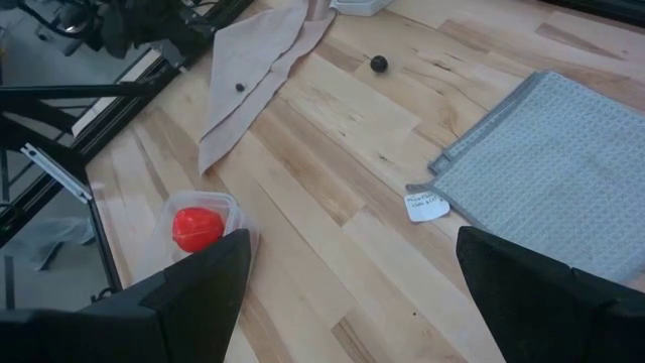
Question: What is the true 3D distance from pixel (534, 114) to pixel (456, 277) in cm? Leave out the unit.
Answer: 20.5

Question: depth of pixel (264, 234)
Answer in cm. Leave out the unit.
Answer: 46.0

Question: Depth order question: does pixel (539, 187) come after pixel (605, 340) going away from the camera?
Answer: yes

Question: What depth would a depth sensor at the camera report for pixel (83, 39) in cm? Leave out the unit.
Answer: 93.6

Question: depth from camera for pixel (94, 20)
Answer in cm. Leave out the unit.
Answer: 94.6

Question: Measure pixel (264, 234) to pixel (83, 39), straight line. Answer in cm. Leave out the unit.
Answer: 91.7

